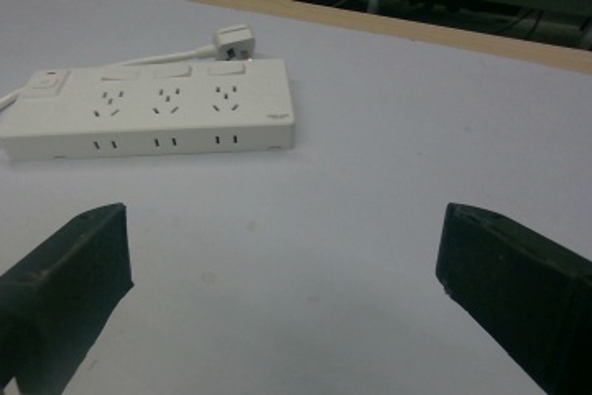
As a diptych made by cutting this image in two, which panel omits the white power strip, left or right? Right.
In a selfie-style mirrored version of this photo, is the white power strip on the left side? No.
